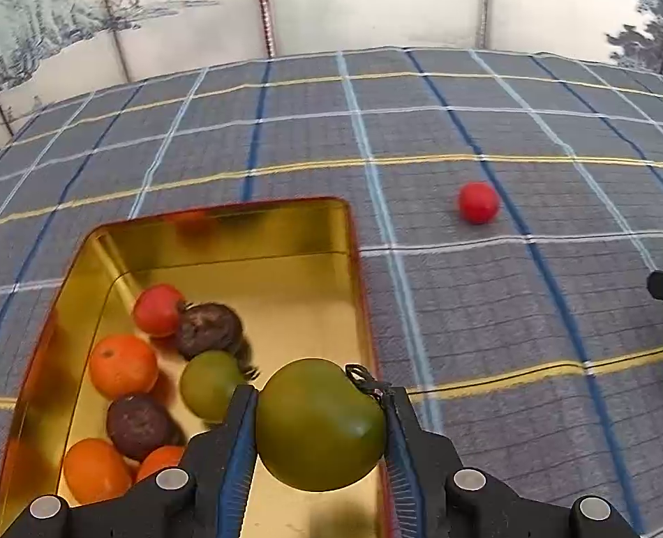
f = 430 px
The point at [155, 463] vs the point at [557, 398], which is nearer the lens?
Answer:
point at [155, 463]
The point at [499, 273] vs the point at [266, 364], which is nearer the lens?
Answer:
point at [266, 364]
Let me check the distance from the point at [499, 273] to the point at [155, 463]. (in inches)
Answer:
9.1
Work out how far the point at [112, 247] is from the camera's viewpoint. (in inches)
Answer:
10.4
Judge whether the point at [304, 211] lies more than 4.8 inches away from the camera.
Answer:
yes
